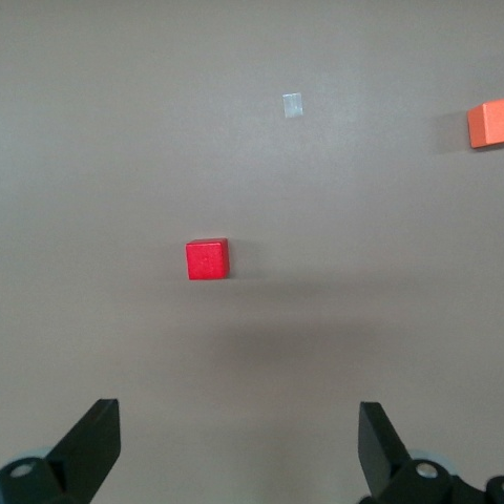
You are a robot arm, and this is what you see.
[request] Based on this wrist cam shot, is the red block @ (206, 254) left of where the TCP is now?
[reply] Yes.
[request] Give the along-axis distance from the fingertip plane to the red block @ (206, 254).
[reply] 37.8 cm.
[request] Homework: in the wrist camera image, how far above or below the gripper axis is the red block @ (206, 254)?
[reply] 3.2 cm up.
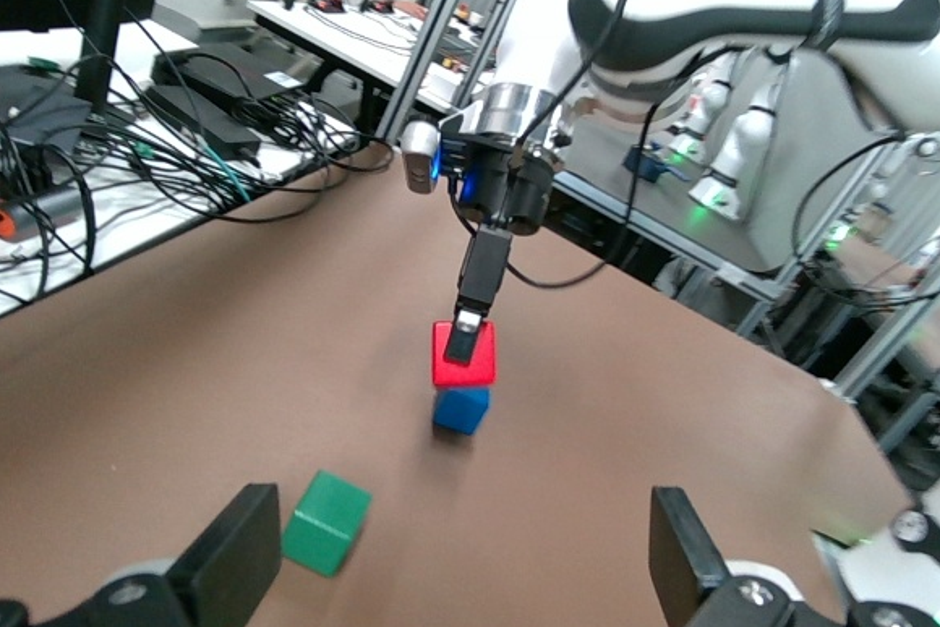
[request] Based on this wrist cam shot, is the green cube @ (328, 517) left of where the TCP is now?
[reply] Yes.
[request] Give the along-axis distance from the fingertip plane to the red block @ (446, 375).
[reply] 40.7 cm.
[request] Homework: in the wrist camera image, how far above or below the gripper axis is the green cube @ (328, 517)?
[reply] 16.3 cm down.
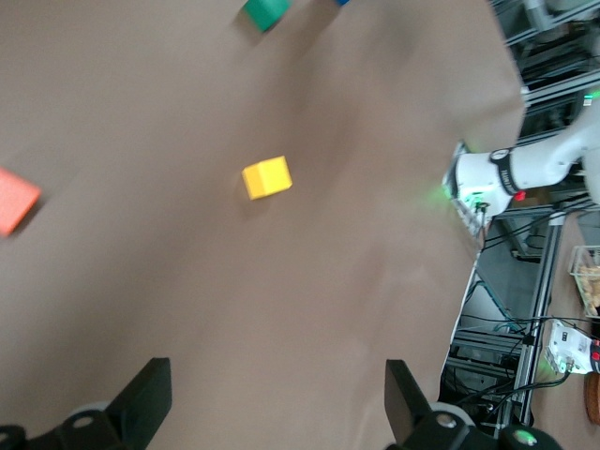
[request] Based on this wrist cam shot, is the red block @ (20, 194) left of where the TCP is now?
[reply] Yes.
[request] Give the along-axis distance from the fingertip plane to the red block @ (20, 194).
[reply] 21.3 cm.
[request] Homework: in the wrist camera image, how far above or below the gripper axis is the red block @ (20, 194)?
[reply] 7.9 cm up.
